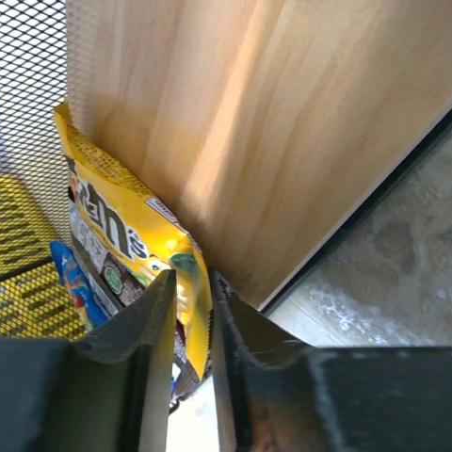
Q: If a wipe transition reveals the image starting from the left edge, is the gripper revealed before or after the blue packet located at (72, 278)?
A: After
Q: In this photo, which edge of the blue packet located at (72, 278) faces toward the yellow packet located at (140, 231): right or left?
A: Right
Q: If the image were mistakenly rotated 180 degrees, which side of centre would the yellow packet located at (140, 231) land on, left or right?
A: Right
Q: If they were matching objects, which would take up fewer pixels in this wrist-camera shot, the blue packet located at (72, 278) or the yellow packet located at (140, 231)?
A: The blue packet
